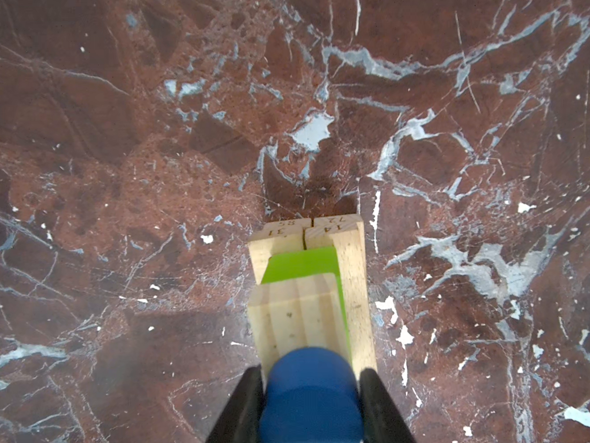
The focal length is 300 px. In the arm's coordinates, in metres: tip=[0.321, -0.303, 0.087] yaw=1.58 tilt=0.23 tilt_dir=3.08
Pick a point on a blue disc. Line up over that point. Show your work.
Blue disc: pixel (312, 407)
Where the gripper would land: (313, 390)
Gap right in the picture ~ 0.000 m
Gap up in the picture ~ 0.004 m
Picture right, in the arm's axes = (cos(yaw), sin(yaw)) = (cos(1.58), sin(1.58)) = (-0.009, 1.000)
Picture up, in the arm's axes = (-sin(yaw), cos(yaw)) = (-1.000, -0.009)
Move = gap right * picture right + gap up * picture up = 0.000 * (-0.009, 1.000) + 0.004 * (-1.000, -0.009) = (-0.004, 0.000) m
New position = tip + move = (0.321, -0.303) + (-0.004, 0.000) = (0.317, -0.303) m
Distance to move = sqrt((-0.004)**2 + 0.000**2) = 0.004 m
Lined up to begin with (within 0.02 m)? 0.004 < 0.02, so yes
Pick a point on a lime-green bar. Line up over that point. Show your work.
Lime-green bar: pixel (303, 262)
Where the gripper would land: (313, 390)
Gap right in the picture ~ -0.003 m
Gap up in the picture ~ 0.027 m
Picture right, in the arm's axes = (cos(yaw), sin(yaw)) = (cos(1.58), sin(1.58)) = (-0.009, 1.000)
Picture up, in the arm's axes = (-sin(yaw), cos(yaw)) = (-1.000, -0.009)
Move = gap right * picture right + gap up * picture up = -0.003 * (-0.009, 1.000) + 0.027 * (-1.000, -0.009) = (-0.027, -0.003) m
New position = tip + move = (0.321, -0.303) + (-0.027, -0.003) = (0.294, -0.306) m
Distance to move = sqrt((-0.027)**2 + (-0.003)**2) = 0.027 m
Lined up to begin with (within 0.02 m)? 0.027 >= 0.02, so no
